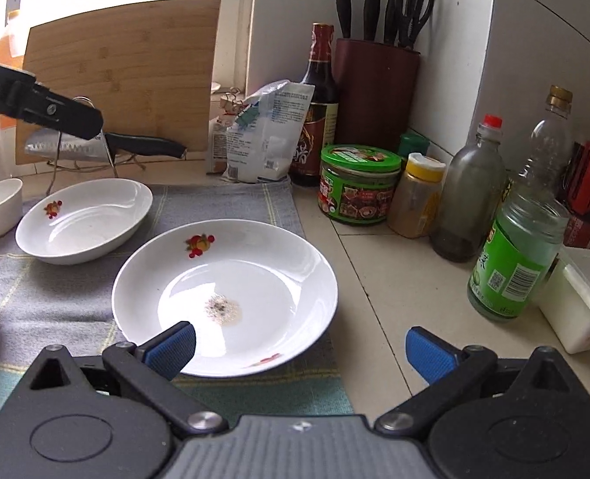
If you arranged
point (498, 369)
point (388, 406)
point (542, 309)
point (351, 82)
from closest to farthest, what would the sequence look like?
point (498, 369), point (388, 406), point (542, 309), point (351, 82)

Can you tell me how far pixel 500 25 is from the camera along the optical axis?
257 mm

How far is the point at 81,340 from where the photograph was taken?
0.702 feet

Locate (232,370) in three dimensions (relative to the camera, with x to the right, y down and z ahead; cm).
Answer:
(-3.8, 7.9, 18.3)

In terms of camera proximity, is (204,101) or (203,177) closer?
(204,101)

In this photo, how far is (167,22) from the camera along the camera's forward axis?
15.10 inches

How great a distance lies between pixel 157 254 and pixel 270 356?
14.5 cm

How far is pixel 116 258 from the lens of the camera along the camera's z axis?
305mm

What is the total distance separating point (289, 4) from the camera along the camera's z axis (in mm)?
429

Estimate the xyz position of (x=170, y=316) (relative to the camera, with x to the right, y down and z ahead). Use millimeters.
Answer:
(-100, 61, 243)

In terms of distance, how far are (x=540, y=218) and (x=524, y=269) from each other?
0.05 m

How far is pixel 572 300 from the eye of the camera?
0.23 m

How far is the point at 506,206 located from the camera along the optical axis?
24.8cm

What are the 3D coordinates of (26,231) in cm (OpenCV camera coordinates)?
(-31.9, -1.3, 28.9)

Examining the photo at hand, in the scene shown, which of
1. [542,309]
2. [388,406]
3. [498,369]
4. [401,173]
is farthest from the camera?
[401,173]

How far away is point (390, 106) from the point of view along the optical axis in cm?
43.8

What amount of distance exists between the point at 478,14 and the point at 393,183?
24.9 cm

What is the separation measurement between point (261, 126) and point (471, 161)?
0.28 meters

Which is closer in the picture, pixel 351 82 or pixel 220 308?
pixel 220 308

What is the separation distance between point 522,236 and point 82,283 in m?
0.41

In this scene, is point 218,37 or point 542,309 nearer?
point 542,309

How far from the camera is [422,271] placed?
0.33m

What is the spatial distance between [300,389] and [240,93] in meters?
0.55
